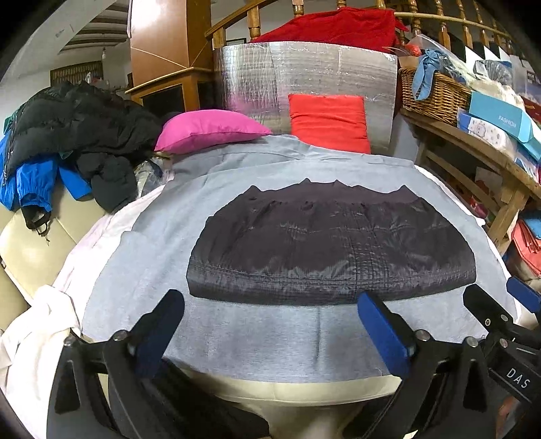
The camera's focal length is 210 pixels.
In terms of distance to the camera, which is greater: the red cushion at (330, 122) or the surface at (391, 233)? Answer in a sentence.
I think the red cushion at (330, 122).
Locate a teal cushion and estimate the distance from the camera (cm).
I don't see the teal cushion anywhere in the frame.
Tell me how far into the scene the surface at (300, 253) sits, measured from the camera. Tell me briefly.
About 27.5cm from the camera.
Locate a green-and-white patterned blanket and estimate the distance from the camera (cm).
No green-and-white patterned blanket in view, so I can't say.
At which pixel can you see the grey sheet, and how far away, in cm?
(152, 270), 32.8cm
